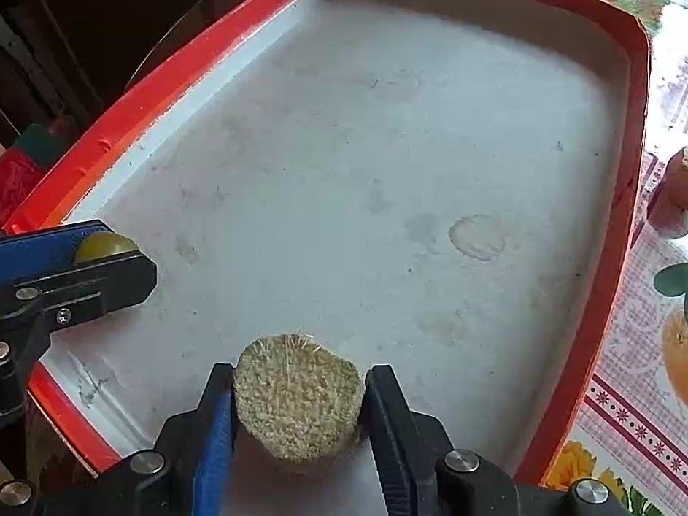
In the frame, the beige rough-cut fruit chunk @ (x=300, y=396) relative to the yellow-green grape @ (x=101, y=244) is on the right.
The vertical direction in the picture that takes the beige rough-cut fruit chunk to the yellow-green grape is up.
